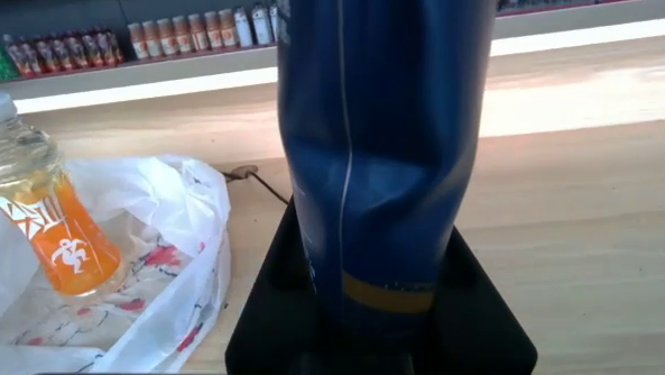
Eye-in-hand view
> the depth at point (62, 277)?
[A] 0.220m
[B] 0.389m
B
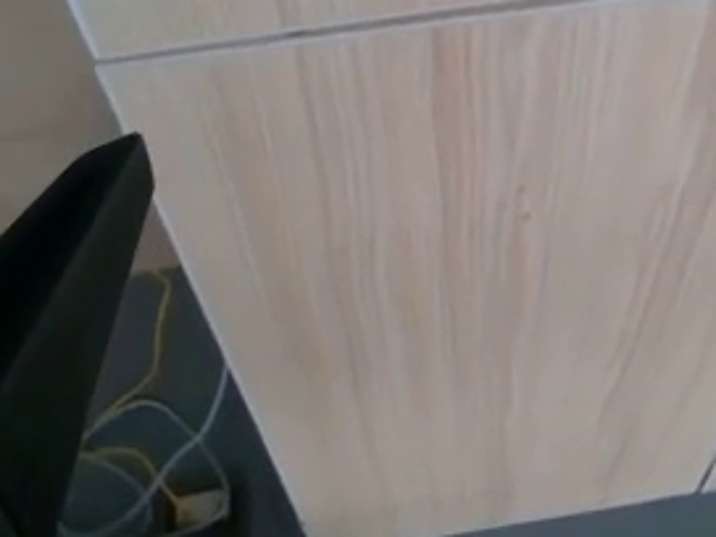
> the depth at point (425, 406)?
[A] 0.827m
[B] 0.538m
A
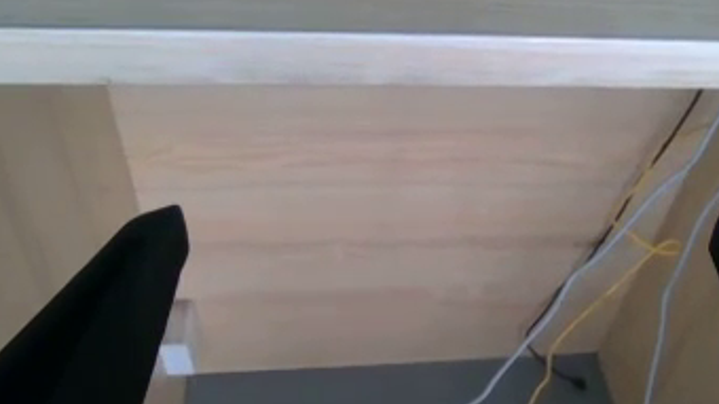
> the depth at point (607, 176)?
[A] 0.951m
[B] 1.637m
A
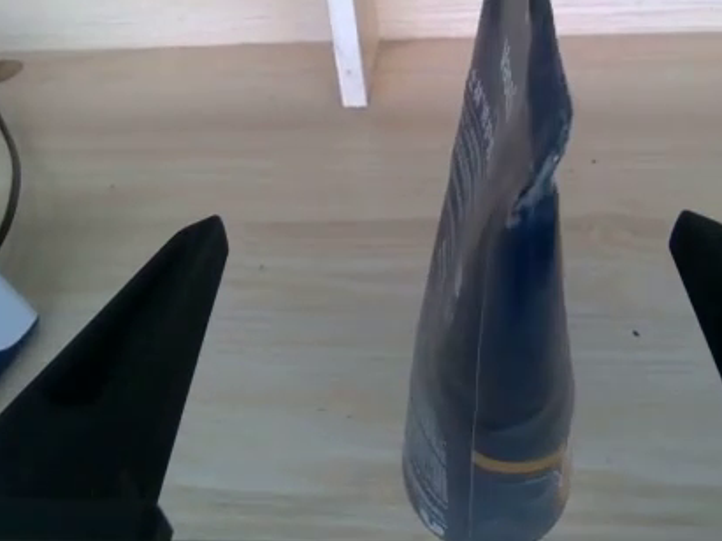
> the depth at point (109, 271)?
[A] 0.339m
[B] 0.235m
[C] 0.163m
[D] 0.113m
A
